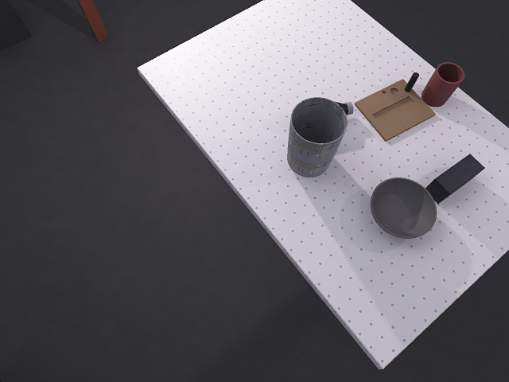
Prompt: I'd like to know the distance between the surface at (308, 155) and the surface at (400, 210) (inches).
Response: ~9.7 inches

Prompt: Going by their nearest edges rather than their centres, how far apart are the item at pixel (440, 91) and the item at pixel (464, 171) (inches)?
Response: ~6.6 inches

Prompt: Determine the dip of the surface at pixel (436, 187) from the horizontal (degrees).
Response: ~89°

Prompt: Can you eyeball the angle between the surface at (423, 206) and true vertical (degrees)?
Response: ~38°

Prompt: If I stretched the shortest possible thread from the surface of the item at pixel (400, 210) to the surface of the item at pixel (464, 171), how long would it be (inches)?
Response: ~0.9 inches

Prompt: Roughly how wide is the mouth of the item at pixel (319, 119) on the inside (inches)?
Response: ~4.3 inches

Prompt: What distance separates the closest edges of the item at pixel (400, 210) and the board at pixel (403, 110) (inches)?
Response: ~4.8 inches

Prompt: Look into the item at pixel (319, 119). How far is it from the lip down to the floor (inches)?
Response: ~6.0 inches

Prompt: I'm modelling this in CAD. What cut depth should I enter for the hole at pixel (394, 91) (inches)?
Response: ~0.2 inches

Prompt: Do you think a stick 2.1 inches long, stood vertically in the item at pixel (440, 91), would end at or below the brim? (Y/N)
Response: Y

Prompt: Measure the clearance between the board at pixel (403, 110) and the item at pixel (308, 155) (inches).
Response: ~5.4 inches

